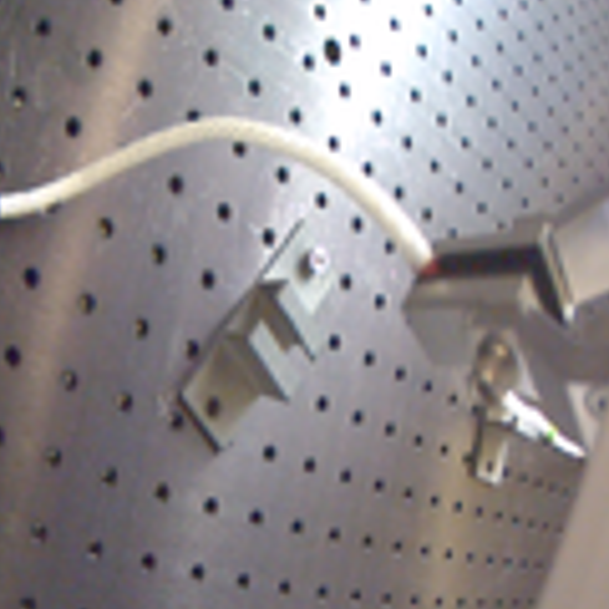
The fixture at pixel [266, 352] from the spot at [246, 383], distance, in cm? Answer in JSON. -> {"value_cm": 2.8}
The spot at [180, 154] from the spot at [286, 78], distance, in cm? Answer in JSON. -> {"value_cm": 6.6}
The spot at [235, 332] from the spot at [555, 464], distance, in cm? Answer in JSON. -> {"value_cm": 31.4}
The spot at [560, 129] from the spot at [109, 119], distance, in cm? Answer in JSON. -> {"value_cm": 36.8}
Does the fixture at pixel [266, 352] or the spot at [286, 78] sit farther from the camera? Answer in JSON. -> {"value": "spot at [286, 78]"}
